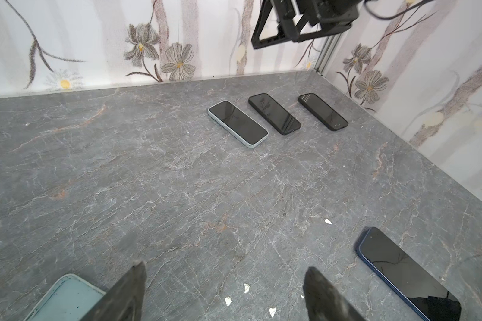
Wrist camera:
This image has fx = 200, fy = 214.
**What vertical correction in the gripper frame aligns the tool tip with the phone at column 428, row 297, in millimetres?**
The gripper should go 223 mm down.

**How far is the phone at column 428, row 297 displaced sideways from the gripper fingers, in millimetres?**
Best guess: 308 mm to the right.

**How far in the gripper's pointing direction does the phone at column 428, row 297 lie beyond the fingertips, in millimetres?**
118 mm ahead.

